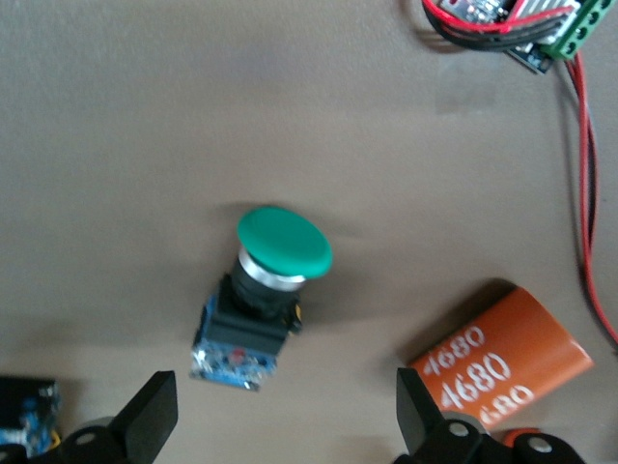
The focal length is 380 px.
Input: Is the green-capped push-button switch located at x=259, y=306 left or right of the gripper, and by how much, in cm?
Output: Left 1.1 centimetres.
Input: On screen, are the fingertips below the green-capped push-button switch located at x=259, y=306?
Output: Yes.
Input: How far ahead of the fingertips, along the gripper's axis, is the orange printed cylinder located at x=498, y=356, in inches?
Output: Roughly 0.3 inches.
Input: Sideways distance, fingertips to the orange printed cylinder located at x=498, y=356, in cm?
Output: Right 9.6 centimetres.
